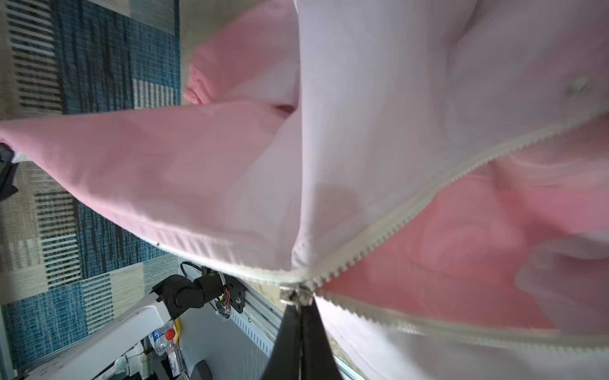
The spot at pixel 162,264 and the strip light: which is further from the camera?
Not in view
Between the spot at pixel 139,327 and the spot at pixel 219,321, what's closest to the camera?
spot at pixel 139,327
How far is the spot at pixel 254,345 from the spot at pixel 307,337, in mm? Leave out the unit.
550
Can the camera see the slider right now?
Yes
